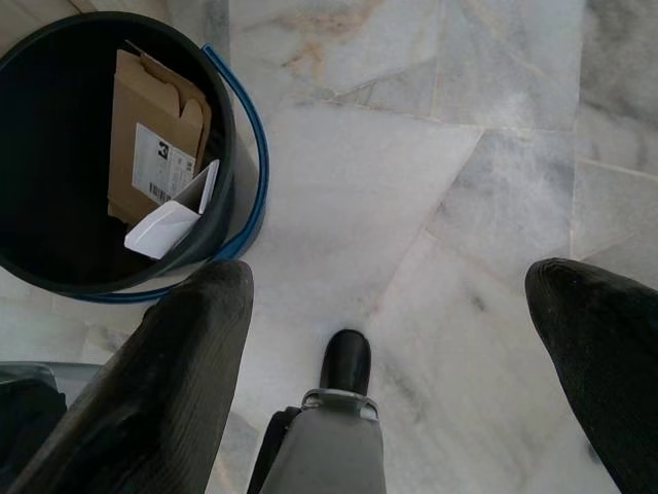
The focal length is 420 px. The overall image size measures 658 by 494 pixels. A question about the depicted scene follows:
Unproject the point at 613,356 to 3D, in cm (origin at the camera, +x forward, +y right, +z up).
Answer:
(6.9, 4.8, -2.0)

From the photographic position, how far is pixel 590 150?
2.067 ft

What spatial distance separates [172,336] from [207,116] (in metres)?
0.418

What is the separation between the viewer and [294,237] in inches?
24.89

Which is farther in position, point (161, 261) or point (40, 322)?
point (40, 322)

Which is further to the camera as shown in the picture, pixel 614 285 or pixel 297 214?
pixel 297 214

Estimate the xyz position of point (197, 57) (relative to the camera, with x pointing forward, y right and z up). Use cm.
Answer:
(40.5, -12.7, 18.0)

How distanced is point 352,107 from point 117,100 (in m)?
0.337

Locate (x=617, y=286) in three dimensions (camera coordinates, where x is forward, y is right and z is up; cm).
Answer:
(7.4, 5.2, -0.8)

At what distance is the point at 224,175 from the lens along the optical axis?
405 millimetres

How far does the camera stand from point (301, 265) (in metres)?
0.629

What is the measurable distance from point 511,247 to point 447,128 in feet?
0.682

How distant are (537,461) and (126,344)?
70.1 cm

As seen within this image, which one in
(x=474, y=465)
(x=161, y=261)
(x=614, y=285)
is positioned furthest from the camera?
(x=474, y=465)

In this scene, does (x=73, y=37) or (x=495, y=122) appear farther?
(x=495, y=122)

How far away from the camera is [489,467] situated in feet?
1.961

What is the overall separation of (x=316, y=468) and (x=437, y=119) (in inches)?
22.17

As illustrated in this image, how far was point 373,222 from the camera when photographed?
0.632 m

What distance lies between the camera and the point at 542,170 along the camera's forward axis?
2.071ft

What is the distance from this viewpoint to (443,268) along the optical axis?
2.045ft

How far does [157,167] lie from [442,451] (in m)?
0.555

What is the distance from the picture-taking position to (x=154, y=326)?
65mm

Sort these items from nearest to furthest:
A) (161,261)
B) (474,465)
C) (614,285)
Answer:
1. (614,285)
2. (161,261)
3. (474,465)
